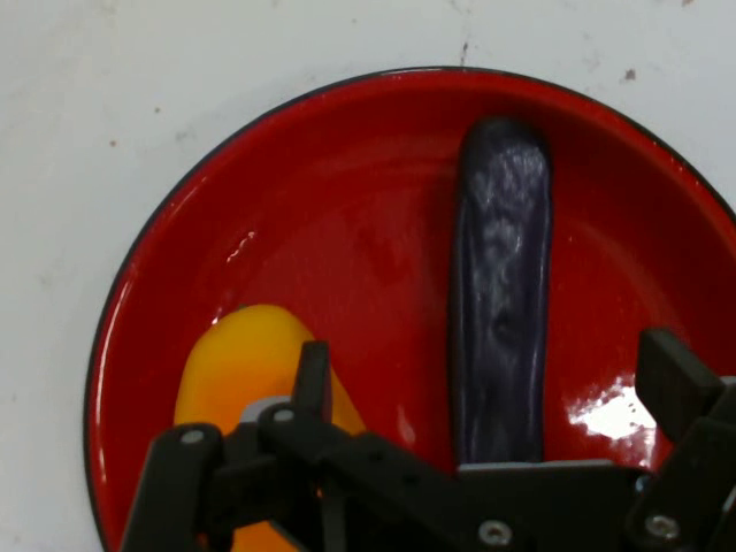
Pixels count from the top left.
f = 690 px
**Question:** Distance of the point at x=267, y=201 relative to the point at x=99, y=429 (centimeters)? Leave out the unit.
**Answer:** 10.3

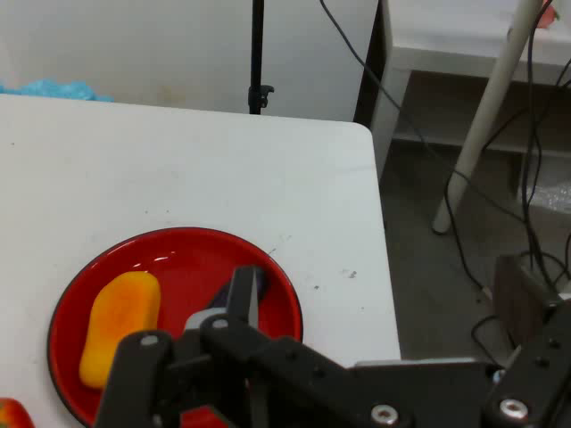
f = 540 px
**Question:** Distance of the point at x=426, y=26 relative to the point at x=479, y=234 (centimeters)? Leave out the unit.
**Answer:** 69.3

